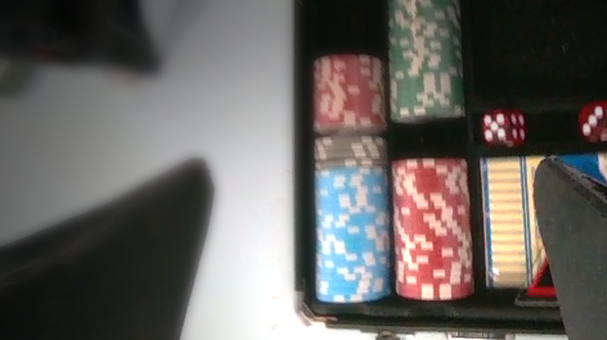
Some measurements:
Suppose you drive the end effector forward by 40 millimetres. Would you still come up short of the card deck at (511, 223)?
yes

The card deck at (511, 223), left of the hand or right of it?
right

